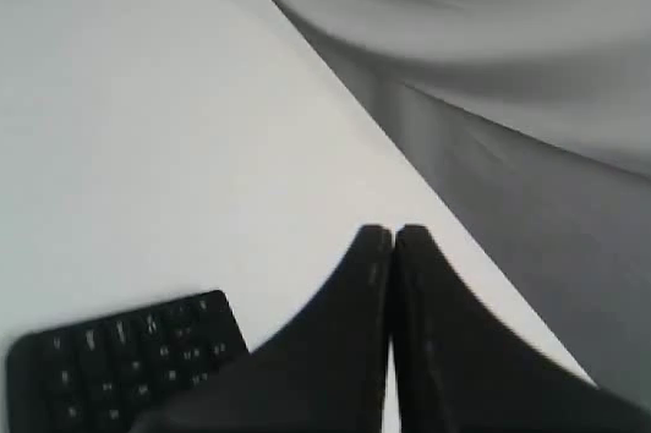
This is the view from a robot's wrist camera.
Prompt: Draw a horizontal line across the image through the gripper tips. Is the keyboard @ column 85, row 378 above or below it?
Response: Below

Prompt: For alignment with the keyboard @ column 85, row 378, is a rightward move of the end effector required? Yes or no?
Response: No

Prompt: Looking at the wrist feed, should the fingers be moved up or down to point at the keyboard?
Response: Down

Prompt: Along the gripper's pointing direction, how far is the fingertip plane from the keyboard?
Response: 20.3cm

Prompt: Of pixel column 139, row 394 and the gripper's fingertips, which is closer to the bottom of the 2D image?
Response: Pixel column 139, row 394

